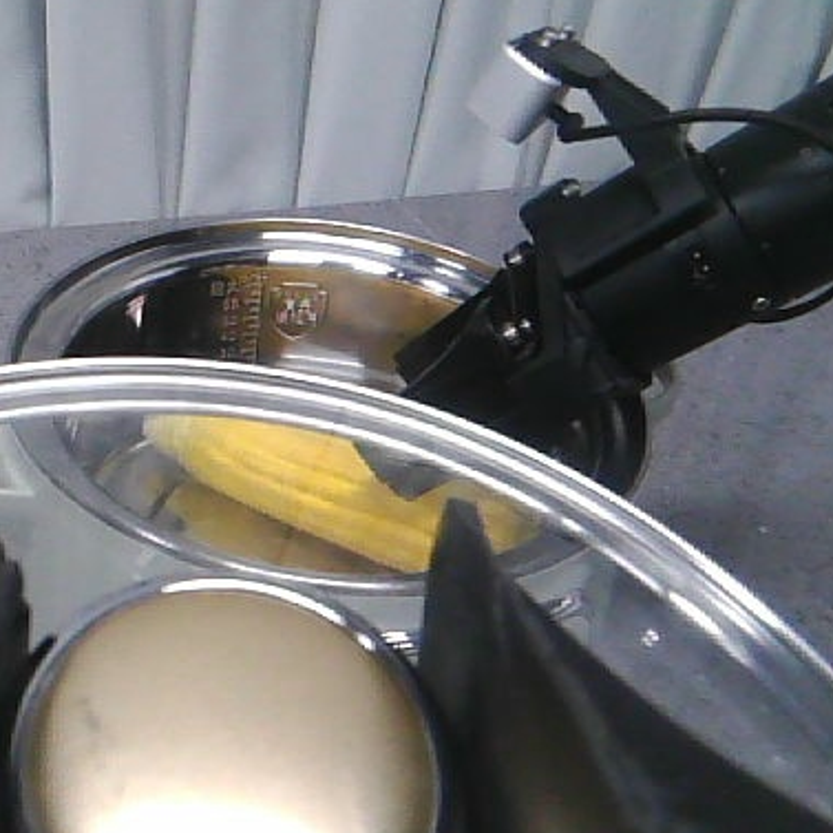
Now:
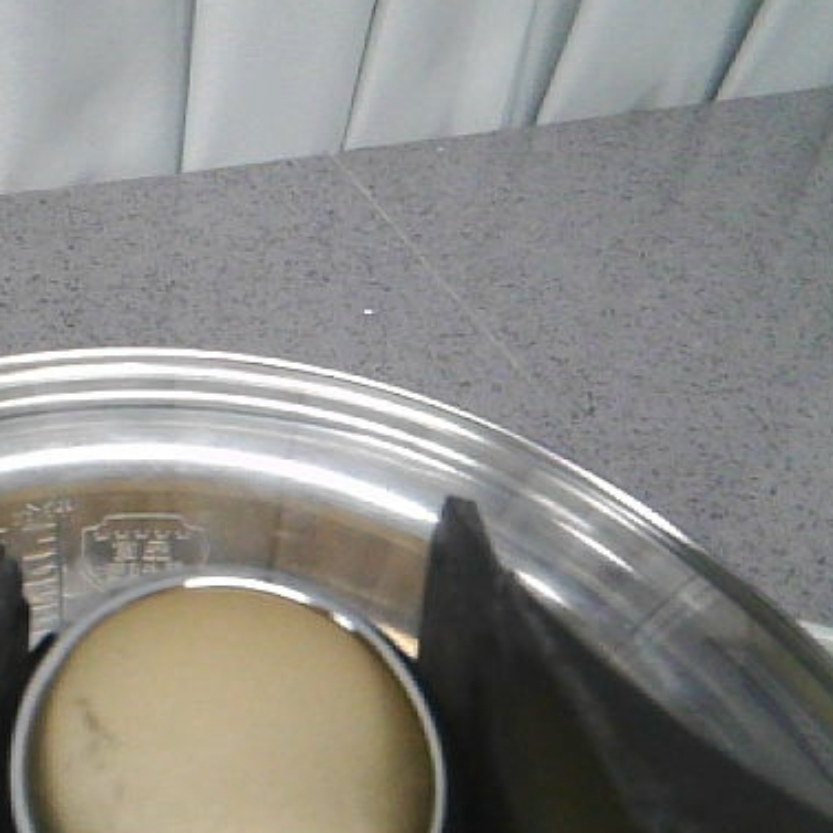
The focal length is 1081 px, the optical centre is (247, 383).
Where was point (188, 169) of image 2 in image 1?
[301, 205]
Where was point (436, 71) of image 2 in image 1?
[465, 145]
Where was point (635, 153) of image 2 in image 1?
hidden
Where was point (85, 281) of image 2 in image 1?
hidden
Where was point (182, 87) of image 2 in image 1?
[298, 152]
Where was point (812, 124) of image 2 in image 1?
hidden
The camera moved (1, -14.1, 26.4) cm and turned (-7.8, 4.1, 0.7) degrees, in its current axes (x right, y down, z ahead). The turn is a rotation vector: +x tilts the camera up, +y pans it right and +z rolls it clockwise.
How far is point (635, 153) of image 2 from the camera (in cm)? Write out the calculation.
Same point in image 1: hidden, so can't triangulate
Estimated depth ≈ 61.4 cm
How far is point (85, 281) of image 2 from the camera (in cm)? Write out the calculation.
Same point in image 1: hidden, so can't triangulate
Estimated depth ≈ 46.8 cm
